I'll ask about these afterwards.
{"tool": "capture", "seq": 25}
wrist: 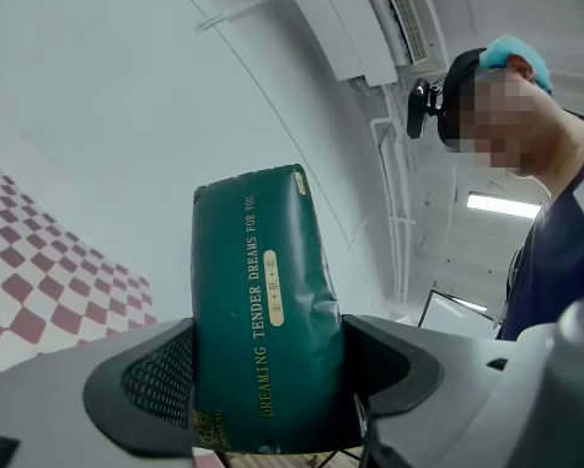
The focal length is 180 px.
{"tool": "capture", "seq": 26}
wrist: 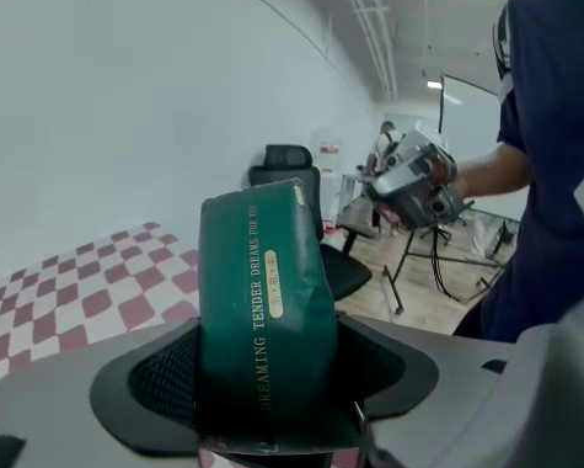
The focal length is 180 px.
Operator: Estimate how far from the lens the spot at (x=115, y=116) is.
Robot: roughly 0.42m
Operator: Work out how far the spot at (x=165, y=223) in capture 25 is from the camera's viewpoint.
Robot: roughly 0.84m
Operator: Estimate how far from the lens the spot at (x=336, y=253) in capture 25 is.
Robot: roughly 2.17m
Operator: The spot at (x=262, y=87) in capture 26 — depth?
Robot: roughly 0.97m
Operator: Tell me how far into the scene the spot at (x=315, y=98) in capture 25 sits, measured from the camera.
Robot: roughly 1.46m
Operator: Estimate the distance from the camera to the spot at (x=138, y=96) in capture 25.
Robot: roughly 0.58m
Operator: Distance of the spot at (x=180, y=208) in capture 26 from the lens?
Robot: roughly 0.79m
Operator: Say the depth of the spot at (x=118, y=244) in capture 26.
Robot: roughly 0.48m
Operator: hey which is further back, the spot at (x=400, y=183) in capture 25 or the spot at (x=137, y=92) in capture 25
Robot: the spot at (x=400, y=183) in capture 25
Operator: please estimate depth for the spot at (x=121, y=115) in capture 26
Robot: roughly 0.43m
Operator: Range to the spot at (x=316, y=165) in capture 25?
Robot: roughly 1.62m
